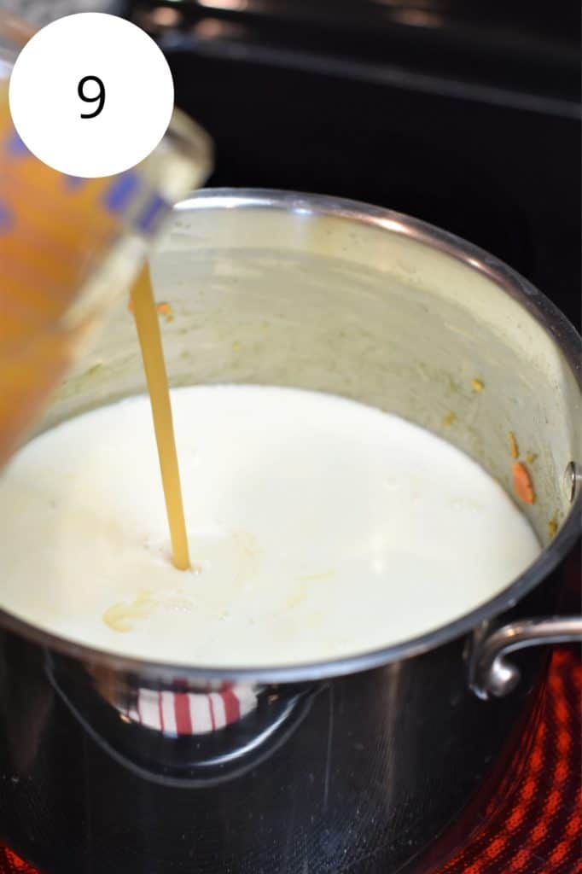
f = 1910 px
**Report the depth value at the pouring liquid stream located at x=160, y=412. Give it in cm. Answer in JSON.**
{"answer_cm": 73.1}

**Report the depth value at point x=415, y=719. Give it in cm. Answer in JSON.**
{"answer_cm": 60.4}

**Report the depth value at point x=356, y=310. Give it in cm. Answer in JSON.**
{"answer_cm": 82.0}

